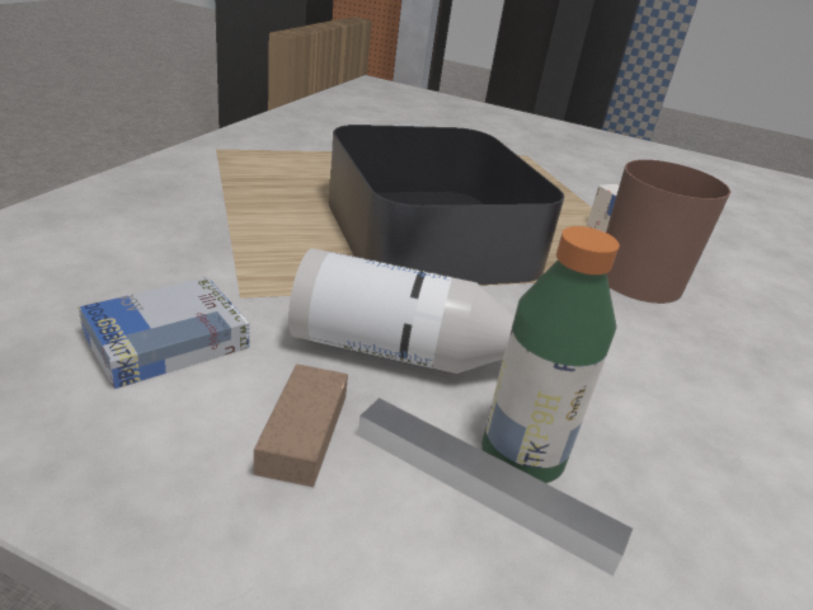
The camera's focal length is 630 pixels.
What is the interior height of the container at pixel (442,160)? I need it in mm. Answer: Roughly 79 mm.
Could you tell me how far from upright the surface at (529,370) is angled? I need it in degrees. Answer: Roughly 0 degrees.
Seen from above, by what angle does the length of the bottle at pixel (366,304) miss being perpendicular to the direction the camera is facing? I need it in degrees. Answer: Roughly 11 degrees.
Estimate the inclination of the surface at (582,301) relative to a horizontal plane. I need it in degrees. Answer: Roughly 64 degrees.
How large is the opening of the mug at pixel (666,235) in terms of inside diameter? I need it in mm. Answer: Roughly 92 mm.
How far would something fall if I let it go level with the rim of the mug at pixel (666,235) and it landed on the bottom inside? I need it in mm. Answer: Roughly 107 mm.
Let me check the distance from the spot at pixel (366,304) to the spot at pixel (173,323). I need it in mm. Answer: Roughly 137 mm.
